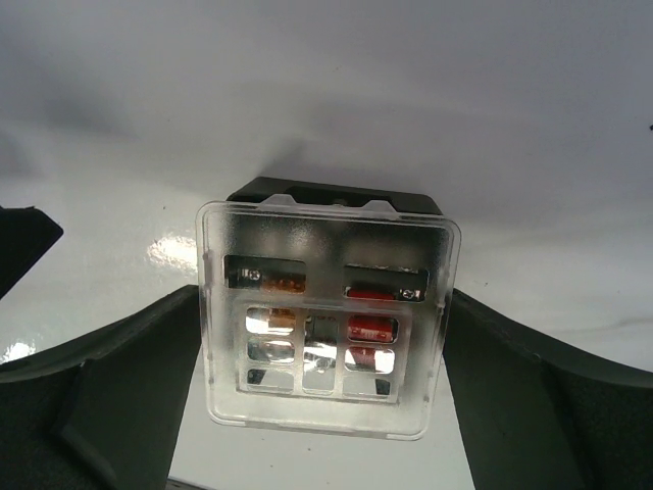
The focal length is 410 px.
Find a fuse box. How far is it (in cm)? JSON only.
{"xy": [324, 298], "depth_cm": 14.2}
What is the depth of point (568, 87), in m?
0.17
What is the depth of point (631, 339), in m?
0.22
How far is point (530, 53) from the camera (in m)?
0.17
